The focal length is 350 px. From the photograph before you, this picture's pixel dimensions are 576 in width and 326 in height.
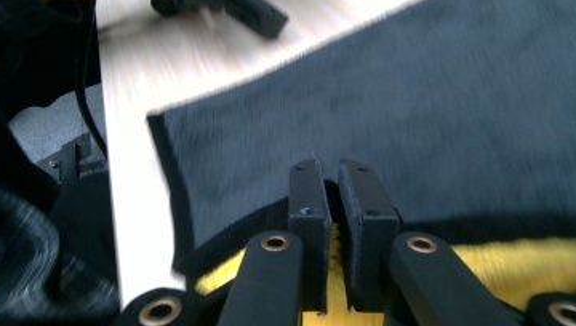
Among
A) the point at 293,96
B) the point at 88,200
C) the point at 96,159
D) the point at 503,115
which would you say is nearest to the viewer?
the point at 503,115

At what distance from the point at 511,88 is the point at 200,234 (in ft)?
0.545

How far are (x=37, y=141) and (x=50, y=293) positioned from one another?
4.585ft

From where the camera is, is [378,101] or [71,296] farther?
[71,296]

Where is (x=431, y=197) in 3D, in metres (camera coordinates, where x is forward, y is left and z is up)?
(0.135, -0.056, -0.013)

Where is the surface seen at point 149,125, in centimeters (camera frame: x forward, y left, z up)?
(21.4, 8.5, 2.3)

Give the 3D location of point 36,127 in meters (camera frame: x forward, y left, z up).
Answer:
(1.440, 1.039, 0.149)

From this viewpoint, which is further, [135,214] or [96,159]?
[96,159]

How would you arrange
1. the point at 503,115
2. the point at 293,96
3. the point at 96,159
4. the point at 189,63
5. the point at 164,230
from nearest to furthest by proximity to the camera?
1. the point at 503,115
2. the point at 164,230
3. the point at 293,96
4. the point at 189,63
5. the point at 96,159

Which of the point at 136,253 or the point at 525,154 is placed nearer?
the point at 525,154

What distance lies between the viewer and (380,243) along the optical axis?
0.242ft

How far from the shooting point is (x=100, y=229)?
299mm

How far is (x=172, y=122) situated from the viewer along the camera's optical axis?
0.672 feet

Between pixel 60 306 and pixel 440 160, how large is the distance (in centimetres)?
29.4

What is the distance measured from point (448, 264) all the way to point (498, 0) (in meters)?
0.201

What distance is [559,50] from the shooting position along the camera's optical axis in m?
0.172

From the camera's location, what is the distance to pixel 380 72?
20.1cm

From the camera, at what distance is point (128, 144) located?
0.227 meters

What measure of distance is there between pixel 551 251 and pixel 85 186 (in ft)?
1.150

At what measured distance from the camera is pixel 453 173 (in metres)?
0.140

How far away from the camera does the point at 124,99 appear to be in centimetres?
25.9

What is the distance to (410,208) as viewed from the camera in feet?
0.442

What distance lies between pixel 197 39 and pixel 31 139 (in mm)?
1473
